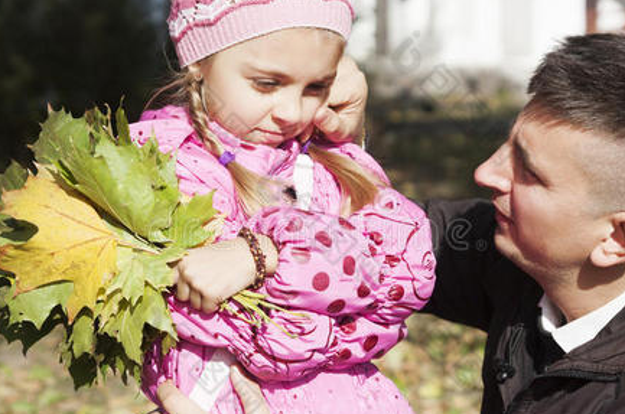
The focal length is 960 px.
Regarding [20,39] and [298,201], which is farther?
[20,39]

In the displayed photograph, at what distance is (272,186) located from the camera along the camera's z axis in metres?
2.32

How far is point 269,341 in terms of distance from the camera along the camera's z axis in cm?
210

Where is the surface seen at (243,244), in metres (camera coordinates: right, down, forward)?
(-0.15, 0.08, 2.11)

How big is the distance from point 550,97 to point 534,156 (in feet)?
0.48

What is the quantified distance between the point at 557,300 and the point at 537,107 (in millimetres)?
507

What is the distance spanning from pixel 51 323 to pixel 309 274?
612 mm

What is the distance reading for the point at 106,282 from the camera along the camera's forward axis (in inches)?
81.4

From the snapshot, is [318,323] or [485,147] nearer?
[318,323]

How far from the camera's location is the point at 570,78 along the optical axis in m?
2.32

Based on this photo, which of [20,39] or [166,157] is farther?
[20,39]

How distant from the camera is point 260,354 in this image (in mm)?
2128

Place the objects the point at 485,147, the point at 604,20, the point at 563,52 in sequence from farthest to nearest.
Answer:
1. the point at 604,20
2. the point at 485,147
3. the point at 563,52

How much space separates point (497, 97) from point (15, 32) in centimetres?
1310

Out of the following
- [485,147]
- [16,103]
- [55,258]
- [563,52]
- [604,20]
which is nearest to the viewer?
[55,258]

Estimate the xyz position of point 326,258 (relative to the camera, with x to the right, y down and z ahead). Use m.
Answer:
(0.03, 0.11, 2.11)

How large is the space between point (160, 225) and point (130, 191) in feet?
0.33

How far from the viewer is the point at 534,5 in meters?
26.8

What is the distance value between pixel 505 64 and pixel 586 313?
977 inches

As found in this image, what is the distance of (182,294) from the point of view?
2087mm

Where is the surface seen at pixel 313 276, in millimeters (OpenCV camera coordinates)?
(3, 150, 2090)

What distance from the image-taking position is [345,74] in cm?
257

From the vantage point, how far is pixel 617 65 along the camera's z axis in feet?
7.52
